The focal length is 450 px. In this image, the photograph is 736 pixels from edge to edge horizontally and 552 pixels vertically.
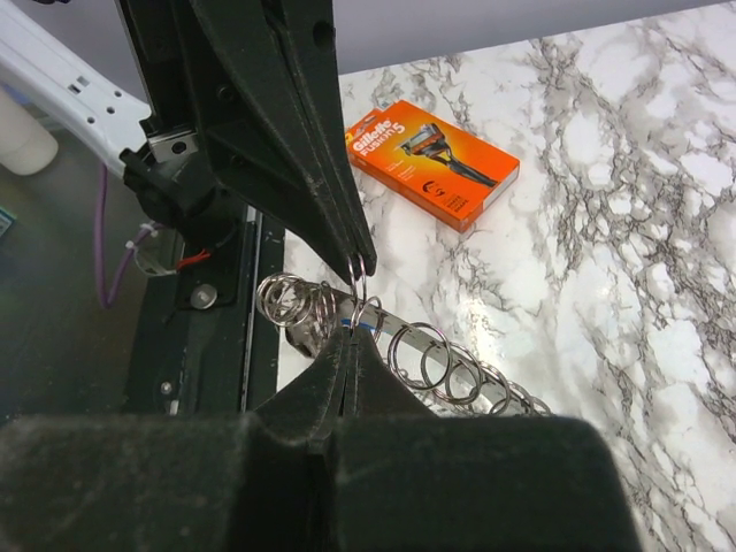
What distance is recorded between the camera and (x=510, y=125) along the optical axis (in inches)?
21.24

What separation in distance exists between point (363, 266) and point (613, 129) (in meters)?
0.47

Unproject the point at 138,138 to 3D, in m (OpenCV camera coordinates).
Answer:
(-0.209, -0.126, 0.402)

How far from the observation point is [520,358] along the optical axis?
403 mm

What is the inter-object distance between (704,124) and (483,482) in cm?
61.2

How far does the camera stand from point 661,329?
39.3 centimetres

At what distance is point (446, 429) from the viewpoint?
33 millimetres

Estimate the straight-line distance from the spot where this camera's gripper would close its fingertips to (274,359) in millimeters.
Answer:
319

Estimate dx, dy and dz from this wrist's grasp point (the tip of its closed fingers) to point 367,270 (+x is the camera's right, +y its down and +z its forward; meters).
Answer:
(0.005, -0.022, 0.016)

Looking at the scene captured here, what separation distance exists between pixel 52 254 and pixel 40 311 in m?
0.08

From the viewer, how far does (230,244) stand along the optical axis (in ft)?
1.70

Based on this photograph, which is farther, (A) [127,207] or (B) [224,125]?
(A) [127,207]

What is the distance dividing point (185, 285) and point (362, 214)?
0.40 metres

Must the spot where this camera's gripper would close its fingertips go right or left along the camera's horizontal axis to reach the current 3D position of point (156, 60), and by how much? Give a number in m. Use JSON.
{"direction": "left", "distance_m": 0.065}

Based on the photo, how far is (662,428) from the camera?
1.166 ft

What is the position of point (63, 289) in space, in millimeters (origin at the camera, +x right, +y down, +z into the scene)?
(-370, 13, 537)

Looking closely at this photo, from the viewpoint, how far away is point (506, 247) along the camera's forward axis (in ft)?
1.51

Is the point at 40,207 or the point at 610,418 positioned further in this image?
the point at 40,207

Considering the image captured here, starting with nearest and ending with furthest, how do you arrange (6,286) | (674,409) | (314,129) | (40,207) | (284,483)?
1. (284,483)
2. (314,129)
3. (674,409)
4. (6,286)
5. (40,207)

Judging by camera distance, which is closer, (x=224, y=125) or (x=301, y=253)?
(x=224, y=125)

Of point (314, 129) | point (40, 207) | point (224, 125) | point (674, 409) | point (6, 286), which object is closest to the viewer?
point (314, 129)

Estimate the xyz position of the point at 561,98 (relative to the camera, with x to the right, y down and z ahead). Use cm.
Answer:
(23.3, -22.0, 54.7)

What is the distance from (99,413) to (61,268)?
0.21 metres

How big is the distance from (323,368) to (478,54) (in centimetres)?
62.4

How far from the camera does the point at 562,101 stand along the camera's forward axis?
543mm

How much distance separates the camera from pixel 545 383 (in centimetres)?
38.9

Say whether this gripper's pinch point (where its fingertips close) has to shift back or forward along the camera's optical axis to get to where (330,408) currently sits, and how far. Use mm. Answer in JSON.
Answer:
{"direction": "back", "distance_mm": 66}
